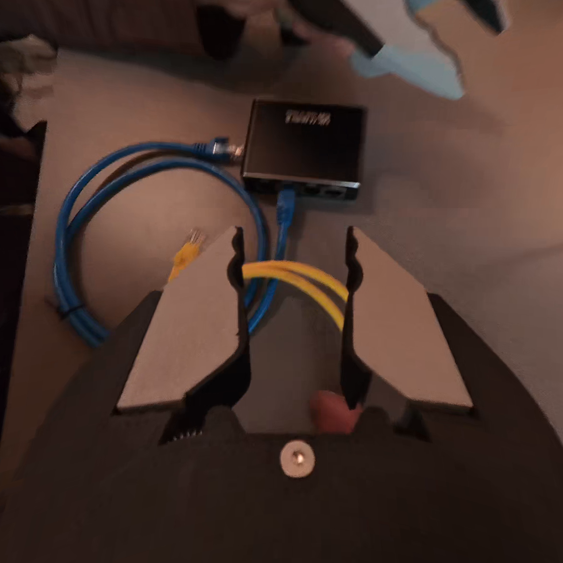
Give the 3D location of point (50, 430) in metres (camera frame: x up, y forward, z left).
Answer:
(-0.028, 0.063, 0.044)

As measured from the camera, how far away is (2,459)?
8.32 inches

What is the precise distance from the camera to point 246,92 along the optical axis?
23.6cm

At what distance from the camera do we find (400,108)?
0.224 metres

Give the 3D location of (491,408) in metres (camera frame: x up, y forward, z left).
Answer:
(-0.026, 0.062, -0.044)

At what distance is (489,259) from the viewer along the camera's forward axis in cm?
20.2

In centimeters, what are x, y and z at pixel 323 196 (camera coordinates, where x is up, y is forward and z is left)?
(6.6, 21.4, -3.3)

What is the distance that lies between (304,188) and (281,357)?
0.119 metres

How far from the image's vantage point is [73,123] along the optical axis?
0.799ft

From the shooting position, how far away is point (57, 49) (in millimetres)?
262

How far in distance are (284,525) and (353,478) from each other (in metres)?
0.012

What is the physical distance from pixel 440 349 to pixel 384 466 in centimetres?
3.5

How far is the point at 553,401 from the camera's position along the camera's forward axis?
18.7cm

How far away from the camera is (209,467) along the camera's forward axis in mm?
52

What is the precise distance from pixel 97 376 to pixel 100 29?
0.965ft

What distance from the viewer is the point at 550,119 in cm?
21.2
